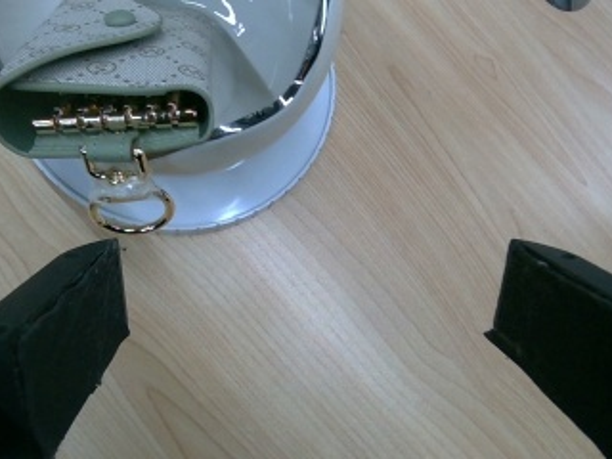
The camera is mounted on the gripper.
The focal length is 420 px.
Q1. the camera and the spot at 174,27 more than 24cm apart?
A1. nope

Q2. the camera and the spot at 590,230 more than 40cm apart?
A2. nope

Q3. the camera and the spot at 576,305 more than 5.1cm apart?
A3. yep

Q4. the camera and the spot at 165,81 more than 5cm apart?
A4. yep

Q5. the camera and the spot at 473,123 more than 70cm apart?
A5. nope

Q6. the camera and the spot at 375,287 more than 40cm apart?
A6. nope

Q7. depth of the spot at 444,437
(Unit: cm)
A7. 23.6cm

